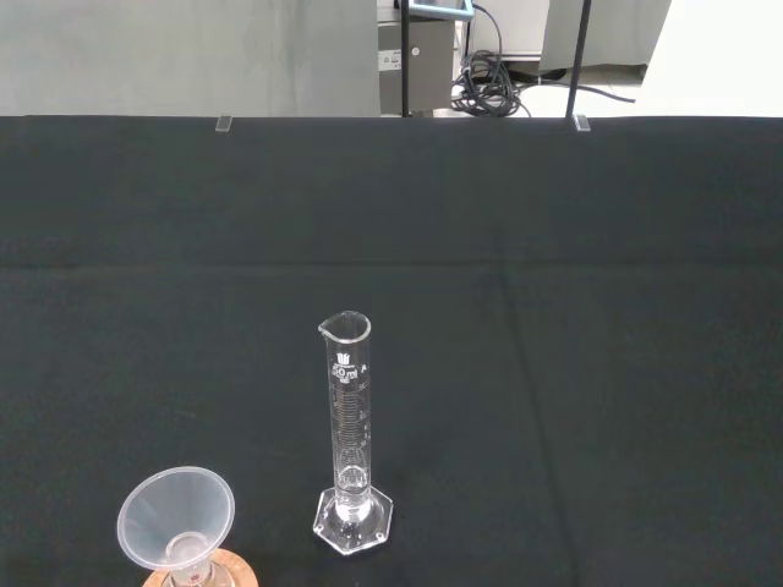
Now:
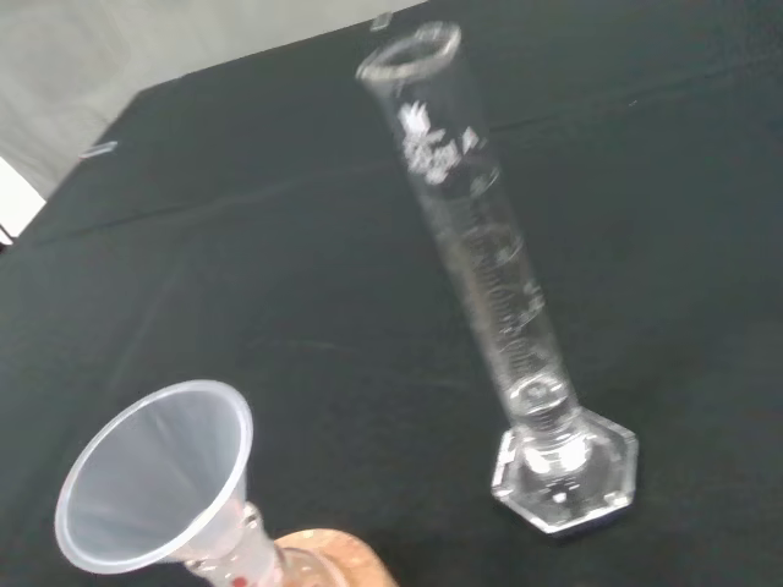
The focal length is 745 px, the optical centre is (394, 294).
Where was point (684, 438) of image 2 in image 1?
[419, 505]
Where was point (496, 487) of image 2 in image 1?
[314, 526]
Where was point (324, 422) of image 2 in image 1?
hidden
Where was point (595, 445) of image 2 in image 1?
[373, 506]
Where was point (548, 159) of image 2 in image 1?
[355, 298]
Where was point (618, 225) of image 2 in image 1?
[395, 360]
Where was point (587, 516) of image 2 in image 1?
[365, 546]
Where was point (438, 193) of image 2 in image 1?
[342, 387]
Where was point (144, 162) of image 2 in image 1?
[0, 201]
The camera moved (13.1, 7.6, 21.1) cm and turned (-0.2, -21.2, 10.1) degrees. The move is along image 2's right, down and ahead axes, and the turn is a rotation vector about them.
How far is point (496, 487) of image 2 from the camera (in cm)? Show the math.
Match in image 1: (314, 526)
Lens distortion: small
Without the rotation = (314, 526) rotated by (0.2, 21.2, -10.1) degrees = (638, 518)
Disparity in x = 638 − 496 = 142 px
Pixels from centre = 638 − 394 = 244 px
Depth = (focal length × move right − pixels from centre × move ahead) / disparity = (745 × 13.1 − 244 × 21.1) / 142 = (9759.5 − 5148.4) / 142 = 4611.1 / 142 = 32.5 cm
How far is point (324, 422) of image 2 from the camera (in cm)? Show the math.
Match in image 1: hidden, so can't triangulate
Depth by eye ≈ 39.5 cm
